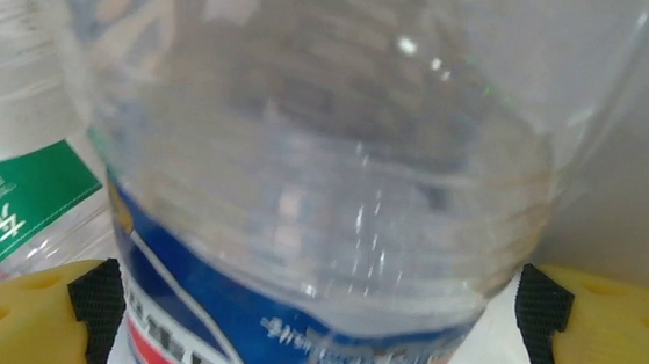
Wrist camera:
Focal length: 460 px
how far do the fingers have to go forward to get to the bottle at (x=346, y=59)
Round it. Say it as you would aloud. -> two centimetres
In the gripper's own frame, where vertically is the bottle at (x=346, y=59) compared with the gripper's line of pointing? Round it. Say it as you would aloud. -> four centimetres up
